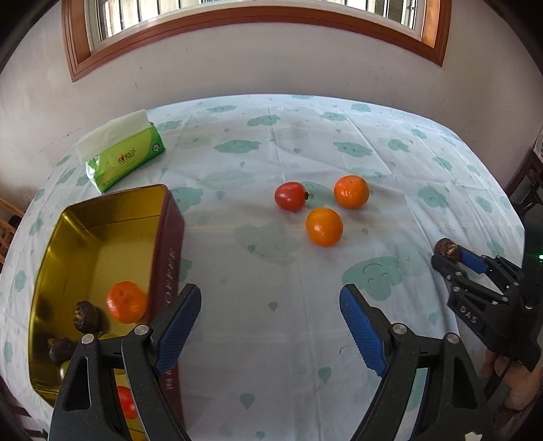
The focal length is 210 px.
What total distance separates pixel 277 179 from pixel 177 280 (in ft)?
0.55

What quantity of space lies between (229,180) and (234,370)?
0.698 ft

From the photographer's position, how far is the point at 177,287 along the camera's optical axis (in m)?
0.17

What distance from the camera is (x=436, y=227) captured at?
0.707 ft

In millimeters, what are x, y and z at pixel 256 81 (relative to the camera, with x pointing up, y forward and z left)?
(518, 591, 46)

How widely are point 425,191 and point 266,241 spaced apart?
0.851ft

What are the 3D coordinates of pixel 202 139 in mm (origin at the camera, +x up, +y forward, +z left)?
(155, 321, 116)

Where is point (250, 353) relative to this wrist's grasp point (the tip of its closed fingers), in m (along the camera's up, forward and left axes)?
(-0.063, 0.014, 0.015)

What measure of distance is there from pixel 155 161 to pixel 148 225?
13.8 centimetres

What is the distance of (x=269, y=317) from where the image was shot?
0.534 ft

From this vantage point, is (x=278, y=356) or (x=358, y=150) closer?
(x=278, y=356)

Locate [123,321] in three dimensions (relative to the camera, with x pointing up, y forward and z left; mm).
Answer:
(-79, 136, 127)

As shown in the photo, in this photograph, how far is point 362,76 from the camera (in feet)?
1.82

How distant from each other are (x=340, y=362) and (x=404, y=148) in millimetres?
386

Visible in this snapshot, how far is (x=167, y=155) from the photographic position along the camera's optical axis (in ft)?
0.98

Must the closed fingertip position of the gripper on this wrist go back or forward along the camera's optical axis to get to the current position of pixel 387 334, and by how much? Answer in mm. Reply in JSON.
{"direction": "back", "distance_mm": 65}

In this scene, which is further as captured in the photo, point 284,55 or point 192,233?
point 284,55

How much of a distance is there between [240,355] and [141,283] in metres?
0.12

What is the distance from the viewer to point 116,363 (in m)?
0.05

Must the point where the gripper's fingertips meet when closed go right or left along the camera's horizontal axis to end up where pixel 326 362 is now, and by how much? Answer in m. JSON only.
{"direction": "right", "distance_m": 0.046}

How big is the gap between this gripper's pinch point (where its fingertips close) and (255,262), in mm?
63

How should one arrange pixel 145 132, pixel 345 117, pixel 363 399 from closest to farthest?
pixel 363 399, pixel 145 132, pixel 345 117

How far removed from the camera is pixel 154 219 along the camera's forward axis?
0.720ft

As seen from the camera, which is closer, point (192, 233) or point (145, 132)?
point (192, 233)

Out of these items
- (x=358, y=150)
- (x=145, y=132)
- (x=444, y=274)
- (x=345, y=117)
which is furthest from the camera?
(x=345, y=117)

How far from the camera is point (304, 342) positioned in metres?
0.15

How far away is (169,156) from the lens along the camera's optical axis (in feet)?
0.97
